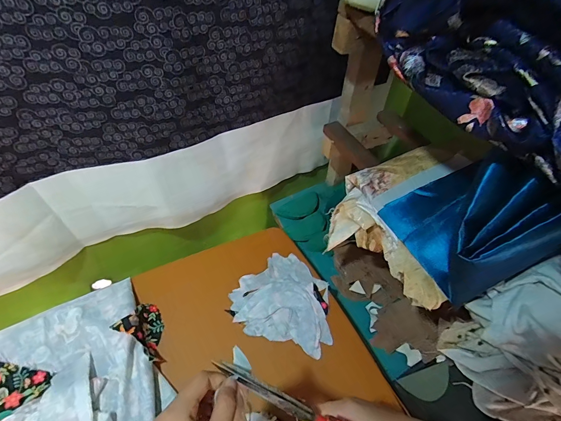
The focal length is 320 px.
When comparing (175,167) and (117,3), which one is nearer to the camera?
(117,3)

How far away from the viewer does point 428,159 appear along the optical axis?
1.857ft

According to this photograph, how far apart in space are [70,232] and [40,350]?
0.27 m

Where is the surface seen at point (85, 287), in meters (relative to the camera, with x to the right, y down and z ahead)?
(-0.535, 0.210, 0.879)

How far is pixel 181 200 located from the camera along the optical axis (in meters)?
0.79

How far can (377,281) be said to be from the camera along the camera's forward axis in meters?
0.74

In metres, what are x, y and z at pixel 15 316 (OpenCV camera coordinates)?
(-0.663, 0.265, 0.800)

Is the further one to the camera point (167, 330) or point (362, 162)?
point (362, 162)

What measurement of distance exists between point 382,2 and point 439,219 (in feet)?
0.97

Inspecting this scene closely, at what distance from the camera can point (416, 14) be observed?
36.8 cm

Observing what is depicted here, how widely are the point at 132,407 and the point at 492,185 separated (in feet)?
1.96

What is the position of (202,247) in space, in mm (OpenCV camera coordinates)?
(-242, 116, 993)

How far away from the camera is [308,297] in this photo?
0.62 meters

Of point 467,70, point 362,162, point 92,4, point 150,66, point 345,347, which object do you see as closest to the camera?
point 467,70

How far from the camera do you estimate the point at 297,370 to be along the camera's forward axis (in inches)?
21.84

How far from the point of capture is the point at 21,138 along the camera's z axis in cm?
52.8

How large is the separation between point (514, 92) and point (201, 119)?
1.658 feet

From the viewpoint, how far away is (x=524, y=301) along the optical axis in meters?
0.40

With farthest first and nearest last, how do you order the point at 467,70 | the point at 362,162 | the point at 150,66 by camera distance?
1. the point at 362,162
2. the point at 150,66
3. the point at 467,70

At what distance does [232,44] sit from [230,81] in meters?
0.07

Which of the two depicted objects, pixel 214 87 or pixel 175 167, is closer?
pixel 214 87

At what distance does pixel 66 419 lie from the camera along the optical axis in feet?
1.54

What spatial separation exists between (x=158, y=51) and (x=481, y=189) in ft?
1.67
